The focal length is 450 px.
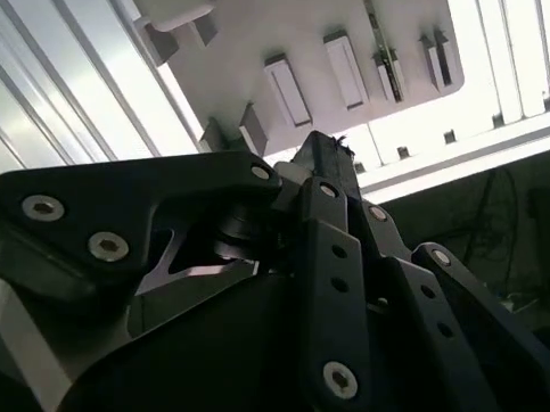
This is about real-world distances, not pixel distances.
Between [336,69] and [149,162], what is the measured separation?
0.259 m

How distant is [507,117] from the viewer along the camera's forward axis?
1.157 ft

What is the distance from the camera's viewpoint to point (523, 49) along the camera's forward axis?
322mm

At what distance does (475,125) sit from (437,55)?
0.270 feet

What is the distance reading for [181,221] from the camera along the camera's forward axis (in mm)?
99

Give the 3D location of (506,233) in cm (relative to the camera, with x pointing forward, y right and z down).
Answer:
(139.7, 73.3, 8.9)

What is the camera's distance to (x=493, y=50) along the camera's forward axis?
0.324 metres

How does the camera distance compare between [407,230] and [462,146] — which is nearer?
[462,146]

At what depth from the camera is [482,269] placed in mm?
1481

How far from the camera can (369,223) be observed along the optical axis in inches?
4.72

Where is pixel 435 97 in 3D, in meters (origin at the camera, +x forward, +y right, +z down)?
(0.340, 0.125, -0.084)

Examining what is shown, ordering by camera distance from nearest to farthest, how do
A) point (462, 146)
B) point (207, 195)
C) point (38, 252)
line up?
1. point (38, 252)
2. point (207, 195)
3. point (462, 146)

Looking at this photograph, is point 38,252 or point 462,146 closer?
point 38,252

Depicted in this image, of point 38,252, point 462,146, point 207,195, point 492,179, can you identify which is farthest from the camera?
point 492,179

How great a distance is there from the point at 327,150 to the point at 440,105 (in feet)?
0.781

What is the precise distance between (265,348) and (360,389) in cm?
1.7

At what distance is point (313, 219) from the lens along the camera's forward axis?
9.9 centimetres

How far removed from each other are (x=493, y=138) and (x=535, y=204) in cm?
114.7

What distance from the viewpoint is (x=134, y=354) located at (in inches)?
2.52

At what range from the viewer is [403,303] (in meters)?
0.090

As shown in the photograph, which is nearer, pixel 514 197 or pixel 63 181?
pixel 63 181

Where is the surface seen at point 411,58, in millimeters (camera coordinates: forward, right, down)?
(324, 101, -109)

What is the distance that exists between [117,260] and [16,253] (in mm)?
15
